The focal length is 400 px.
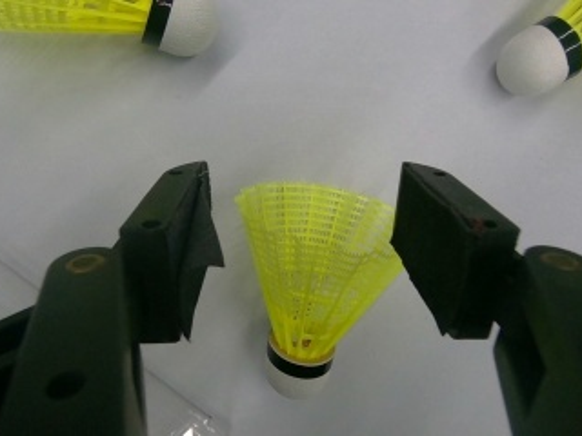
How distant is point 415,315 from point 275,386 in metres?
0.070

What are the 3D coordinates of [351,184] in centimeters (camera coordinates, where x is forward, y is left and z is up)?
(16.6, -2.5, 1.4)

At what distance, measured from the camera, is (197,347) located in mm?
161

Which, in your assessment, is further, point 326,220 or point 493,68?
point 493,68

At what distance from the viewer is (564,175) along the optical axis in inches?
7.15

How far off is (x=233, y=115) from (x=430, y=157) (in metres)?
0.085

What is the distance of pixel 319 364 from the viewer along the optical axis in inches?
5.56

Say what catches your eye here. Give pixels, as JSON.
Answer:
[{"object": "yellow shuttlecock", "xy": [313, 273]}]

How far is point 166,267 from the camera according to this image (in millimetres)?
75

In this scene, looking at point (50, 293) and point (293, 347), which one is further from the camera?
point (293, 347)

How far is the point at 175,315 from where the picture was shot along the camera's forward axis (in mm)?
78

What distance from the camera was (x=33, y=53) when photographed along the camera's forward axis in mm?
142

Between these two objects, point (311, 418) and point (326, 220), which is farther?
point (311, 418)

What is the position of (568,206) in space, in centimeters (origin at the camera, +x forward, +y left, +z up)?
(18.3, -12.8, 0.5)

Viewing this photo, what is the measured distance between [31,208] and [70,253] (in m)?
0.090

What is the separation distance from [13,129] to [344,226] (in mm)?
128

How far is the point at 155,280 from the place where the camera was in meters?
0.076

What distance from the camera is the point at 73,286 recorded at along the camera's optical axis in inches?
2.63
